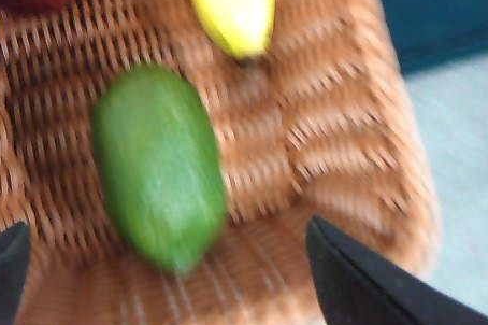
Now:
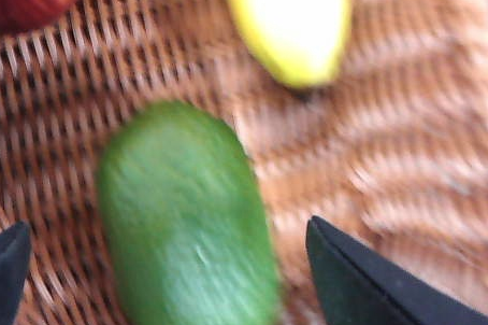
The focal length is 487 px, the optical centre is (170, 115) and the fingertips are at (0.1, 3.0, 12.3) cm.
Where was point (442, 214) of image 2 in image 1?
[346, 153]
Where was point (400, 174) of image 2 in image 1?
[318, 128]
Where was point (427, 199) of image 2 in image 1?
[336, 144]
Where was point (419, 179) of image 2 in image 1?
[331, 129]
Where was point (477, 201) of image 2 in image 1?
[368, 138]
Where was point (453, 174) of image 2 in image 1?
[352, 121]
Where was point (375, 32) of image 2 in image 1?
[295, 19]
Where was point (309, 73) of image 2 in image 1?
[248, 46]
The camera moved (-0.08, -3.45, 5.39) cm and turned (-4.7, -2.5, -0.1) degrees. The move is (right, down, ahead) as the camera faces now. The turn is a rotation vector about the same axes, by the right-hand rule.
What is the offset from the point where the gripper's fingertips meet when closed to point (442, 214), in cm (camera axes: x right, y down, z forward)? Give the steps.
Match in image 1: (346, 153)
Lens distortion: small
Without the rotation = (346, 153) rotated by (4.7, 2.5, 0.1) degrees = (370, 114)
Disparity in y = 114 - 214 = -100 px
Pixels from centre = 114 - 115 = -1 px
Depth = (focal length · move down - pixels from centre · move ahead) / disparity = (487 · (-3.45) - (-1) · 5.39) / (-100) = (-1680.15 - (-5.39)) / (-100) = -1674.76 / (-100) = 16.7 cm
Right of the camera = (x - centre x) · depth / focal length = (442 - 170) · 16.7 / 487 = 9.3 cm
Down from the camera = (y - centre y) · depth / focal length = (214 - 115) · 16.7 / 487 = 3.4 cm
From the fingertips = (right, down, depth) - fingertips = (9.3, 3.4, 16.7) - (0.1, 3.0, 12.3) = (9.2, 0.4, 4.4) cm
If I closed now, would that point be between the fingertips? no
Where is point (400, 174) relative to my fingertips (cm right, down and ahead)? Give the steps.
Match in image 1: (318, 128)
Lens distortion: small
Without the rotation = (318, 128) rotated by (4.7, 2.5, 0.1) degrees = (342, 88)
Disparity in y = 88 - 174 = -86 px
Pixels from centre = 88 - 115 = -27 px
Depth = (focal length · move down - pixels from centre · move ahead) / disparity = (487 · (-3.45) - (-27) · 5.39) / (-86) = (-1680.15 - (-145.53)) / (-86) = -1534.62 / (-86) = 17.8 cm
Right of the camera = (x - centre x) · depth / focal length = (400 - 170) · 17.8 / 487 = 8.4 cm
Down from the camera = (y - centre y) · depth / focal length = (174 - 115) · 17.8 / 487 = 2.2 cm
From the fingertips = (right, down, depth) - fingertips = (8.4, 2.2, 17.8) - (0.1, 3.0, 12.3) = (8.3, -0.8, 5.5) cm
If I closed now, would that point be between the fingertips? no
